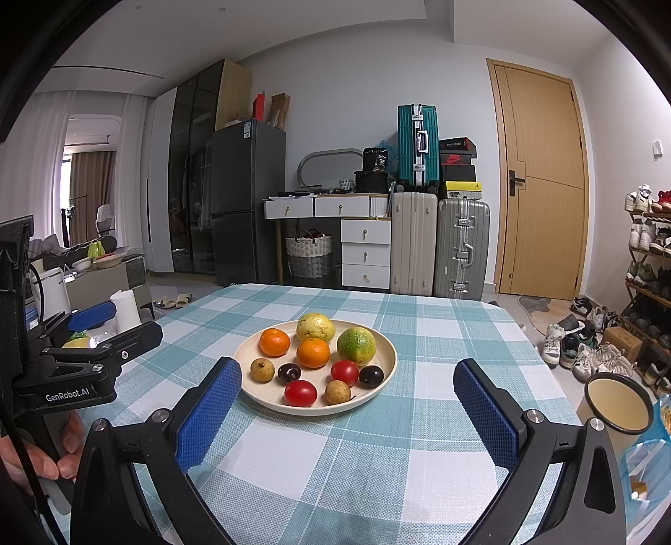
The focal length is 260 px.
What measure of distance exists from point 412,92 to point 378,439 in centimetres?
240.3

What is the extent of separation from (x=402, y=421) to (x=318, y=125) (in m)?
2.43

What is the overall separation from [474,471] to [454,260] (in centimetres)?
154.1

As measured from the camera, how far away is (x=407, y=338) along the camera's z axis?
390mm

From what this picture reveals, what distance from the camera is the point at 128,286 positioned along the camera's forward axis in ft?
3.02

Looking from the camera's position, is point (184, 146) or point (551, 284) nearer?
point (551, 284)

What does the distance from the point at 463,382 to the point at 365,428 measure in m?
0.16

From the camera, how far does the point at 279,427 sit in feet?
0.70

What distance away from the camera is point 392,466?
6.76 inches

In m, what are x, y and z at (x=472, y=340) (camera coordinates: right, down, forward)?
(0.197, 0.080, 0.370)

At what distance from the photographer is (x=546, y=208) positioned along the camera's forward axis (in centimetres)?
162.0

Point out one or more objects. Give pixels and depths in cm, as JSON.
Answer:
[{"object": "woven basket", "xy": [309, 256], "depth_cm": 184.6}, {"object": "teal-and-white checked cloth", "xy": [378, 453], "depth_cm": 18.7}, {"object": "teal suitcase", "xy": [417, 143], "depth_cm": 144.5}]

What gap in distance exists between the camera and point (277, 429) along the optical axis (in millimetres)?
211

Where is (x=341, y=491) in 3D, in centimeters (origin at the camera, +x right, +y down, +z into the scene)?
(-0.5, 15.1, 15.0)

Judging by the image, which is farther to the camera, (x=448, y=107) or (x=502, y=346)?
(x=448, y=107)

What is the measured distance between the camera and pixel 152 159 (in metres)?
2.13

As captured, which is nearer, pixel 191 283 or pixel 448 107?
pixel 448 107

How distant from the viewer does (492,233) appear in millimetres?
1855
